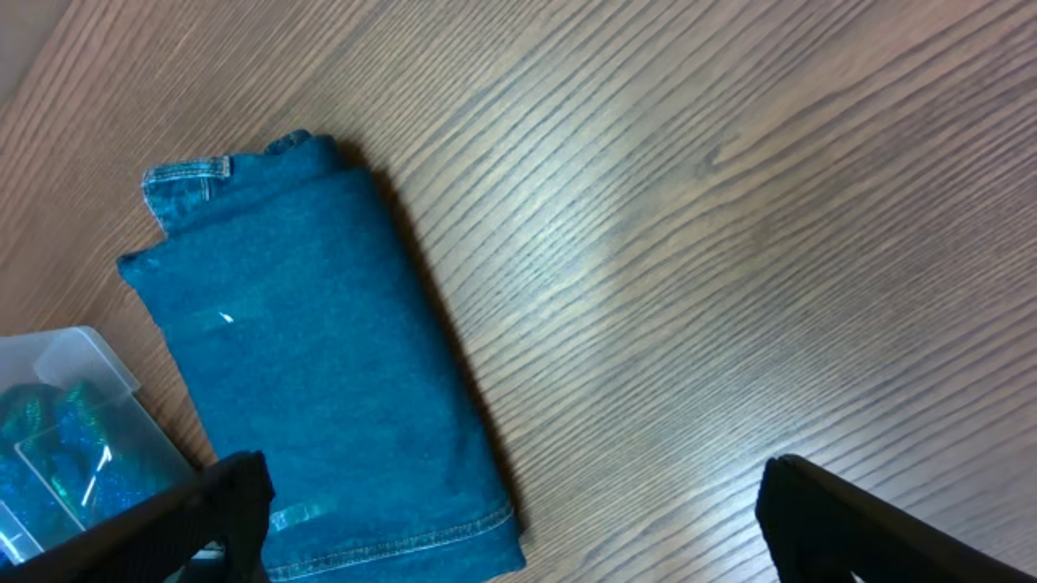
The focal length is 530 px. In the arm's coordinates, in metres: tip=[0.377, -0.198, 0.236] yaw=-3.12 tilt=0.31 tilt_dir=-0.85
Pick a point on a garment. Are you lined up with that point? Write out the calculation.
Garment: pixel (276, 284)
Where the gripper would land: (595, 272)
Error right in the picture: about -0.183 m
Error up in the picture: about -0.005 m
Picture right, in the arm's axes = (cos(yaw), sin(yaw)) = (cos(-3.12), sin(-3.12)) = (-1.000, -0.022)
Picture up, in the arm's axes = (-sin(yaw), cos(yaw)) = (0.022, -1.000)
Move = error right * picture right + error up * picture up = -0.183 * (-1.000, -0.022) + (-0.005) * (0.022, -1.000) = (0.183, 0.009) m
Target = tip + move = (0.377, -0.198) + (0.183, 0.009) = (0.560, -0.189) m
Length of the move = sqrt(0.183^2 + 0.009^2) = 0.183 m
Lined up (within 0.02 m)? 0.183 >= 0.02, so no
